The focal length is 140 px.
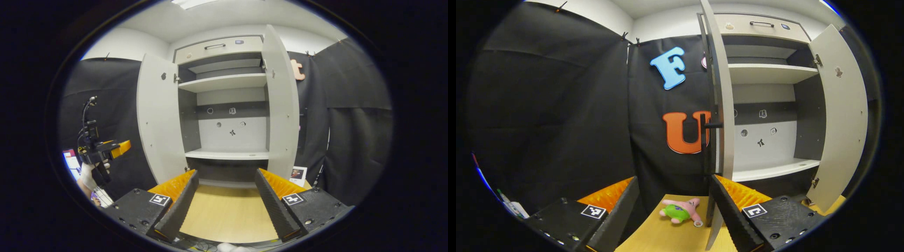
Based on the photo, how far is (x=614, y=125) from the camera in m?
0.785

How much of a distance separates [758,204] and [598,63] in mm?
938

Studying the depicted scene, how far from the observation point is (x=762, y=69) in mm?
397

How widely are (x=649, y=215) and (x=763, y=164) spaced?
2.183ft

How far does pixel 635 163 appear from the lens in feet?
3.068

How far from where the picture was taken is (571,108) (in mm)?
534

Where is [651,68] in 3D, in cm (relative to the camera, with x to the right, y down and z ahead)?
(-19.9, -46.4, 89.9)

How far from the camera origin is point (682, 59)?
862mm

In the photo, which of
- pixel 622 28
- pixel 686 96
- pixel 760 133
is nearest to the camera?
pixel 760 133

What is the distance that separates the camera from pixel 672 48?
0.864 m

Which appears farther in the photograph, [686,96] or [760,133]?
[686,96]

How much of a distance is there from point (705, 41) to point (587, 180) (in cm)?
89.8

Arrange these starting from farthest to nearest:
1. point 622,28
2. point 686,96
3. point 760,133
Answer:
point 622,28, point 686,96, point 760,133

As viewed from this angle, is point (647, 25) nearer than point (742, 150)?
No

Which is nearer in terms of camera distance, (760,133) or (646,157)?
(760,133)

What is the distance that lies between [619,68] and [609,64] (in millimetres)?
90

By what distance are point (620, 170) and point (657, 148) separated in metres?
0.297

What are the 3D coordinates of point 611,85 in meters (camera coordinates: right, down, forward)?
(-0.429, -0.289, 0.767)

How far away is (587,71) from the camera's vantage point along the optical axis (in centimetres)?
59.9

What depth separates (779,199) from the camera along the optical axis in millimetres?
69

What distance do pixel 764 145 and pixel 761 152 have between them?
0.156ft

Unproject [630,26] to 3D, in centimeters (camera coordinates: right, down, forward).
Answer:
(-63.8, -143.5, 126.5)

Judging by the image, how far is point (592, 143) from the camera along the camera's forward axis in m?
0.639
